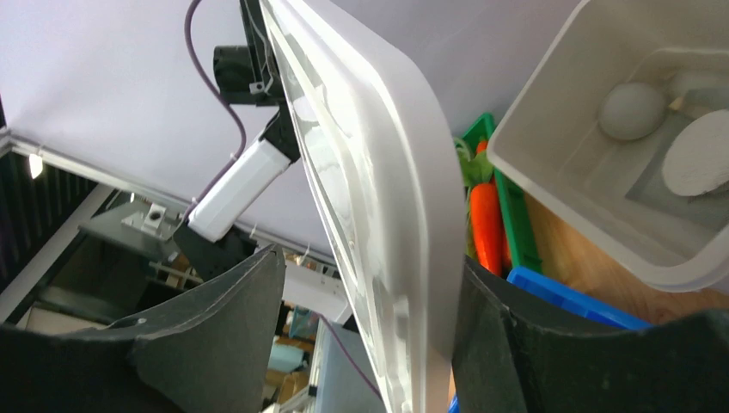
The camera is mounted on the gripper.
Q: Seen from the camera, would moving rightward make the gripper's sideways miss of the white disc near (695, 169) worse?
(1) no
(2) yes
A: 1
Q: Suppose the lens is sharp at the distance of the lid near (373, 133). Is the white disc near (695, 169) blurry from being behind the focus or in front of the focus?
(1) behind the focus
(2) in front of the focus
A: 1
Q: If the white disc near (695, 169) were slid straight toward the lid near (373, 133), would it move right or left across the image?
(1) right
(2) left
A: 2
